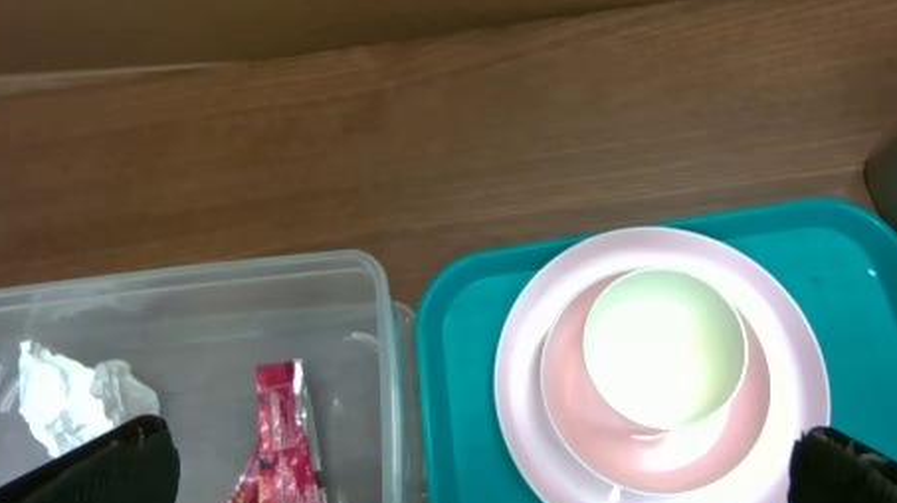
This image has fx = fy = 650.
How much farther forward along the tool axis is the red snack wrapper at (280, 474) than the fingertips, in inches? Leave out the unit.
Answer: 7.7
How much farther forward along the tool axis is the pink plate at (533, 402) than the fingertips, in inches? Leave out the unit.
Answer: 8.5
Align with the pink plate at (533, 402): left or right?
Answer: right
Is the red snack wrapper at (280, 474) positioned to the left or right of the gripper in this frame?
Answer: left
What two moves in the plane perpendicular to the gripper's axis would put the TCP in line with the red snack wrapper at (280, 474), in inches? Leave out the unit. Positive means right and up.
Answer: (-4.6, -8.5)
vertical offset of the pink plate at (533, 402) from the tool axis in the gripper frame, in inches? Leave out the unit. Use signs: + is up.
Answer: -7.2
